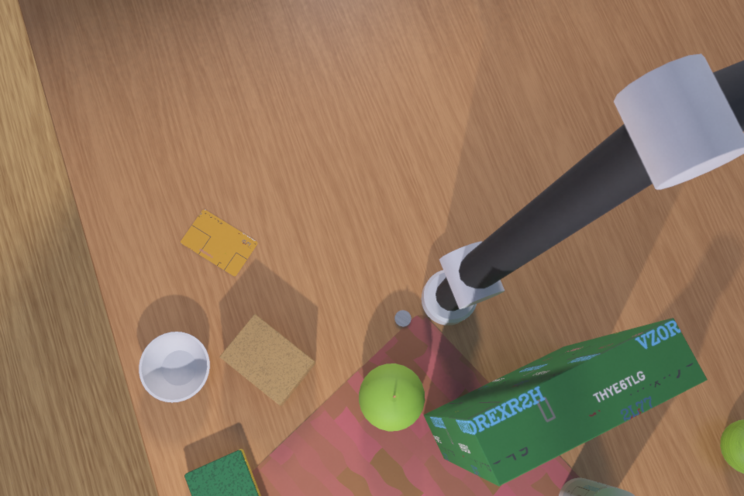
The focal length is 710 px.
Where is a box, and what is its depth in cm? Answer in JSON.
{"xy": [267, 359], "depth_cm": 85.2}
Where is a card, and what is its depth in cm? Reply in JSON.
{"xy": [218, 242], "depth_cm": 92.5}
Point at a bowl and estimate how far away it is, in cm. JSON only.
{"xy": [173, 366], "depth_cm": 88.5}
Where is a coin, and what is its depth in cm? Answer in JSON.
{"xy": [402, 318], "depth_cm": 91.3}
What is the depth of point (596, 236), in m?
0.952
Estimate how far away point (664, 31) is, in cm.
102.4
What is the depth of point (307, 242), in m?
0.932
